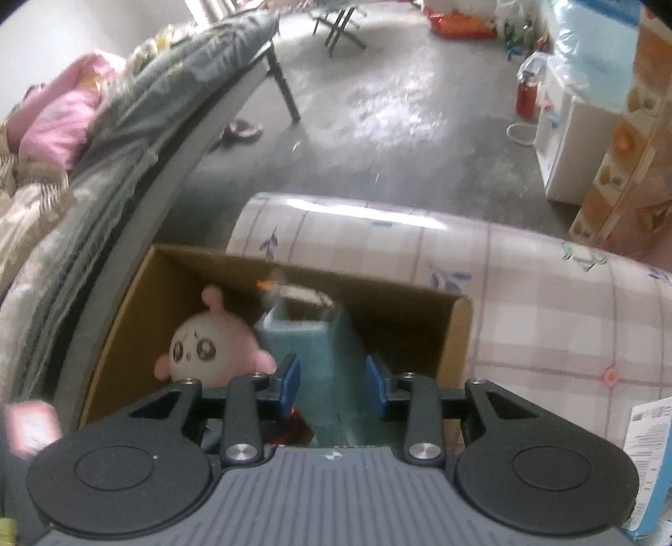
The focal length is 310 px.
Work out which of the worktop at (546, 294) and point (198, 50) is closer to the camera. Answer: The worktop at (546, 294) is nearer.
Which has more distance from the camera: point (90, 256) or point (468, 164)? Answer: Point (468, 164) is further away.
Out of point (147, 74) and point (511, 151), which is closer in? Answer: Point (147, 74) is closer.
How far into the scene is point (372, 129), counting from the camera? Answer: Maybe 103.5cm.
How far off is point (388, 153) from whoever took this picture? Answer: Estimated at 95.4cm.
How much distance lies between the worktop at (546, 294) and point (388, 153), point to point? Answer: Around 84.2cm.
